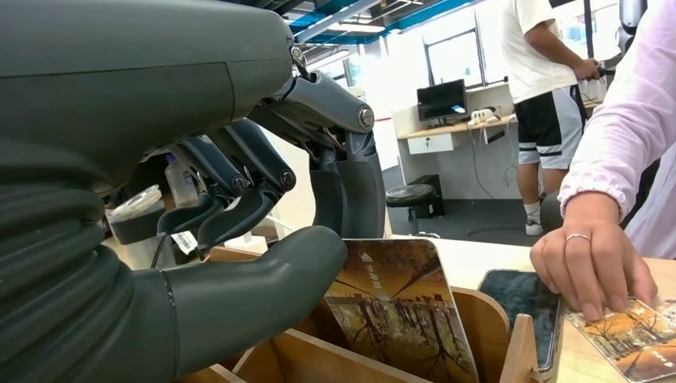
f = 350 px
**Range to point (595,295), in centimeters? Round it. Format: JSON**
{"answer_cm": 28}

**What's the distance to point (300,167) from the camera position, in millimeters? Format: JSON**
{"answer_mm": 452}

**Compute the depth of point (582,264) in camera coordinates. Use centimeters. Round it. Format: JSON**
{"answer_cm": 29}

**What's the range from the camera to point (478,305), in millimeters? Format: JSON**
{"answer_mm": 113}

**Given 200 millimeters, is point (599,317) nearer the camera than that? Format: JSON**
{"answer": false}

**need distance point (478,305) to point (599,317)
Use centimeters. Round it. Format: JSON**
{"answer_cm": 24}

